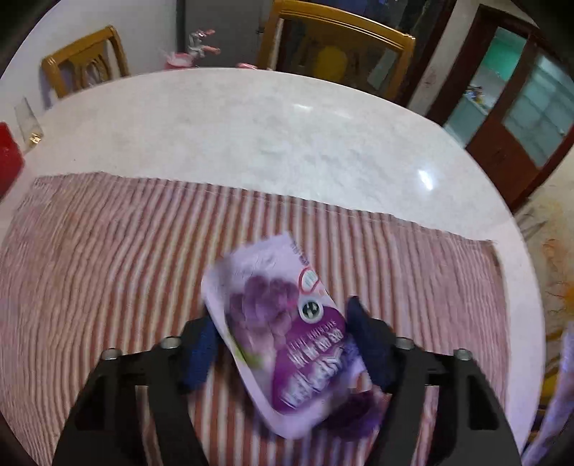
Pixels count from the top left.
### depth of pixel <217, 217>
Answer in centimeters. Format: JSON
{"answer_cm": 14.6}

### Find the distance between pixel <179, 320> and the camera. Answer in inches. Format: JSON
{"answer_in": 4.3}

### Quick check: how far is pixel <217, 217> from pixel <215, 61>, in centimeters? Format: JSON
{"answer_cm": 138.1}

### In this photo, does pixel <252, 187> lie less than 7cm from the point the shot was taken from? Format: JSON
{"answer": false}

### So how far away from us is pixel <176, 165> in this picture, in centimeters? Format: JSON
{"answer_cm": 16.5}

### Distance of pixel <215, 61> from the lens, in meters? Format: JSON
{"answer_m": 0.936}

